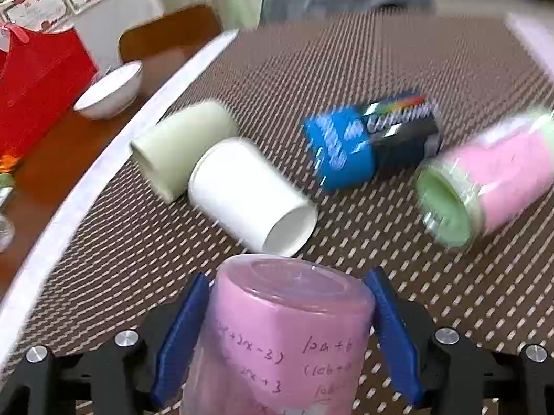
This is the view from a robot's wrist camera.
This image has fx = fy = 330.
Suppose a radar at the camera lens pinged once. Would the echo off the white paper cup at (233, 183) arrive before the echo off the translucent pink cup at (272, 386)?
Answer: No.
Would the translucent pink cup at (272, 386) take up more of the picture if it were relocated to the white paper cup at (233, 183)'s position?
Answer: No.
